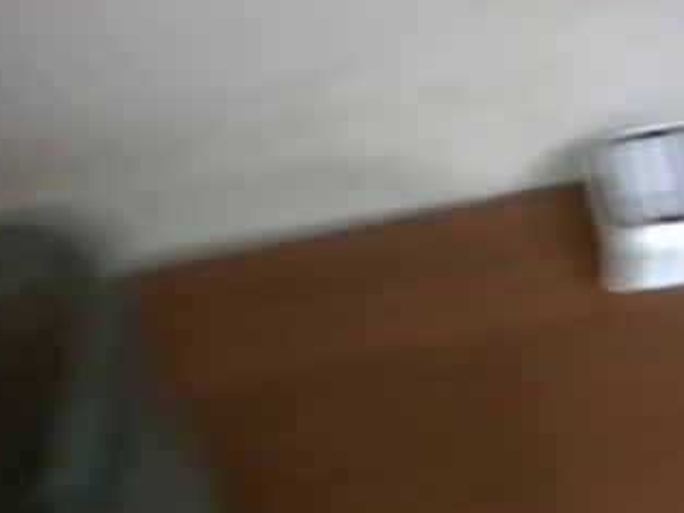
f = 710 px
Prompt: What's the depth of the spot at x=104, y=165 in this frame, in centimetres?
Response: approximately 64.6 centimeters

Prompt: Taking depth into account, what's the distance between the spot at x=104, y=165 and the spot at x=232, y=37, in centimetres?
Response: approximately 17.5 centimeters

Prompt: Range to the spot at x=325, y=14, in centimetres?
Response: approximately 54.5 centimeters

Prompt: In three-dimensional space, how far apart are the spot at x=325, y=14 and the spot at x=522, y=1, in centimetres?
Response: approximately 15.2 centimeters

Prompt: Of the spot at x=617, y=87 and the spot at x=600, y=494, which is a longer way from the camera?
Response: the spot at x=617, y=87

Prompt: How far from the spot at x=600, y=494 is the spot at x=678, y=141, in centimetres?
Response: approximately 30.9 centimeters

